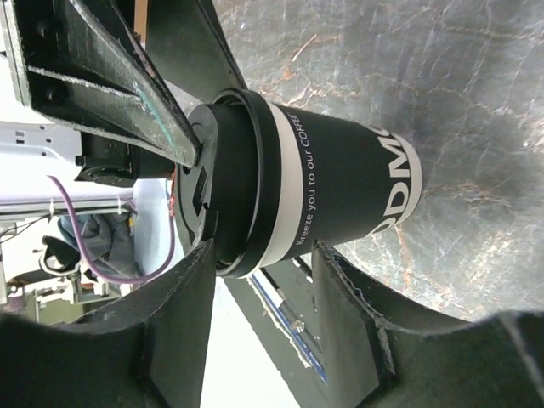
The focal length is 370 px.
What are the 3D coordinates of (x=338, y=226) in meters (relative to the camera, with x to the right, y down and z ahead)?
(0.032, 0.011, 0.175)

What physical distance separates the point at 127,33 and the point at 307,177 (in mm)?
94

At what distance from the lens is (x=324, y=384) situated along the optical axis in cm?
29.5

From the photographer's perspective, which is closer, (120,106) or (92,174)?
(120,106)

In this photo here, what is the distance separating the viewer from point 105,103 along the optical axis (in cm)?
17.0

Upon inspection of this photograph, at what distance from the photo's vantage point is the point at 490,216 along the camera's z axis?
180 millimetres

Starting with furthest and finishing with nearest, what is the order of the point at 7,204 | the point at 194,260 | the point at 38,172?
the point at 7,204, the point at 38,172, the point at 194,260

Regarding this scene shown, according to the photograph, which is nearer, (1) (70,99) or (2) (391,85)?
(1) (70,99)

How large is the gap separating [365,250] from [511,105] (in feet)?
0.405

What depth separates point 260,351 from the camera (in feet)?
1.260

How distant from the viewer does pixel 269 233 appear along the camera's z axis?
14.7 centimetres

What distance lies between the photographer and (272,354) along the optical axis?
1.193 ft

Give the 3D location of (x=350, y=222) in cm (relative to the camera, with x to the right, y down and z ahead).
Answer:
(3.8, 0.9, 17.8)

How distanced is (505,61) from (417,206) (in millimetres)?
84

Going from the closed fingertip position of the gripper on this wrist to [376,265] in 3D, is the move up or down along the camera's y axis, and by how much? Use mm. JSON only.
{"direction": "down", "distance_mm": 24}

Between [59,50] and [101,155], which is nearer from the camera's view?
[59,50]

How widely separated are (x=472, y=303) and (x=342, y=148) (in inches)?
4.20

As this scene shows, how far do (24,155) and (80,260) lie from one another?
63.5 centimetres

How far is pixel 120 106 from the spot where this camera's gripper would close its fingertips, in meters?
0.093

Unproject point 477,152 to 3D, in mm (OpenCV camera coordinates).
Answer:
(102, -26, 183)

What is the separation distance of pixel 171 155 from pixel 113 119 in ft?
0.109

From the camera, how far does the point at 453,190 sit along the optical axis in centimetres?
19.6

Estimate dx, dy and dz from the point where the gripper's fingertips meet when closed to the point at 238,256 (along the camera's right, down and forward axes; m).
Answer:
(-0.010, 0.004, 0.002)

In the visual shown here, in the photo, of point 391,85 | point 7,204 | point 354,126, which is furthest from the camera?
point 7,204

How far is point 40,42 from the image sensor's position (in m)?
0.154

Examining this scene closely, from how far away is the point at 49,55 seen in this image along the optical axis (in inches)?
6.31

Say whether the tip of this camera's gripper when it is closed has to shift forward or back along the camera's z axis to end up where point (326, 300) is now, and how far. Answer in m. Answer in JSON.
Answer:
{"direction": "back", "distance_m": 0.046}
